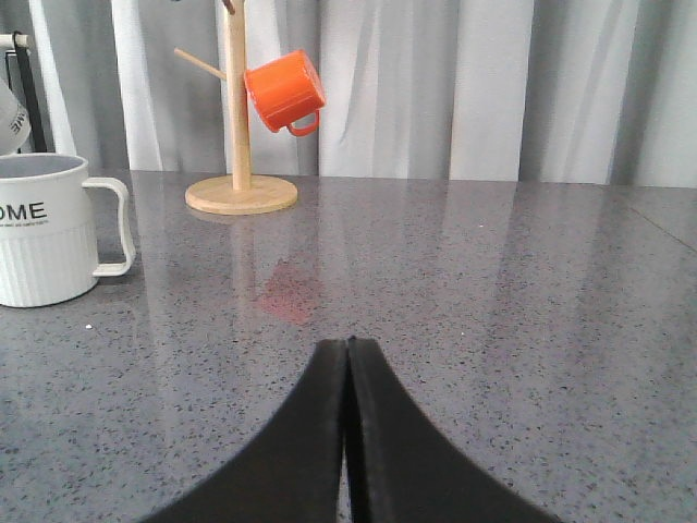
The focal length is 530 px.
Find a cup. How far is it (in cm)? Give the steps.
Pixel: (49, 229)
Endpoints: (68, 155), (68, 300)
Size in the image = 300 - 155 = 145 px
Physical size ~ 11.3 cm
Distance = focal length * physical size / size in the image = 530 * 11.3 / 145 = 41.3 cm
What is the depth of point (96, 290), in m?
0.420
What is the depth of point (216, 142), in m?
0.776
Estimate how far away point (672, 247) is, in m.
0.532
